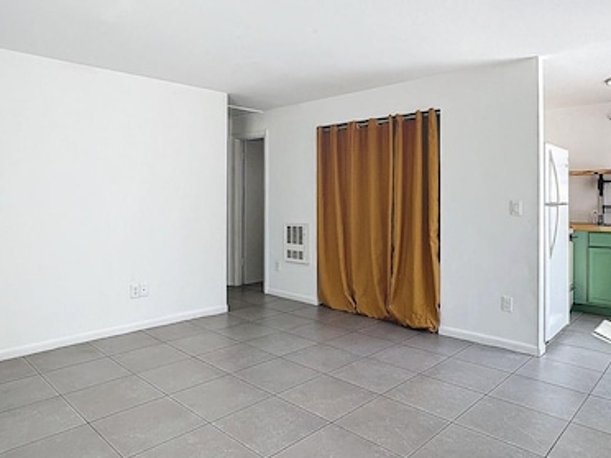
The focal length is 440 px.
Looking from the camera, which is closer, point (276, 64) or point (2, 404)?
point (2, 404)

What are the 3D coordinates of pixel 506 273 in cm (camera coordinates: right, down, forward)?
(172, 37, 376)

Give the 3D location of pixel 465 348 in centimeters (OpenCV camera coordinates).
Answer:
(137, 101, 381)

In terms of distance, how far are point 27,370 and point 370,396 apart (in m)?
2.53

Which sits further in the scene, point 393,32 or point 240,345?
point 240,345

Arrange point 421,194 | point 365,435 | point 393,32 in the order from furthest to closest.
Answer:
1. point 421,194
2. point 393,32
3. point 365,435

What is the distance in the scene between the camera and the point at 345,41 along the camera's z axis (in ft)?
10.3

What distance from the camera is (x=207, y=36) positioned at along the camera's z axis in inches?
120

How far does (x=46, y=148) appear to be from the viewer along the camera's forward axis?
11.9 ft

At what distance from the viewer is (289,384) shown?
3.06 meters

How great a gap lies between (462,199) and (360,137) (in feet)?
4.33

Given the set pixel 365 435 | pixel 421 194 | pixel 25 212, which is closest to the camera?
pixel 365 435

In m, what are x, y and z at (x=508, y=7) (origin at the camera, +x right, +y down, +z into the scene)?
(1.22, -1.34, 2.53)

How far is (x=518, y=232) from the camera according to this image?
3.67 meters

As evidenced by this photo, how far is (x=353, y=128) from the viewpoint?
470 centimetres

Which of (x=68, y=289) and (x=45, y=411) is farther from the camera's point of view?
(x=68, y=289)

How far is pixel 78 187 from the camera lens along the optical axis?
383 centimetres

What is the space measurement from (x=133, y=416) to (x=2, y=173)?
2.21 metres

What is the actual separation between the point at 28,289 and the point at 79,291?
0.40m

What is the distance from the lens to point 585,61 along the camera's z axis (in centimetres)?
356

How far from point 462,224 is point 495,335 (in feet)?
3.30

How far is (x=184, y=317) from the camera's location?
15.3 ft

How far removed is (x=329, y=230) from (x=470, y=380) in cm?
235
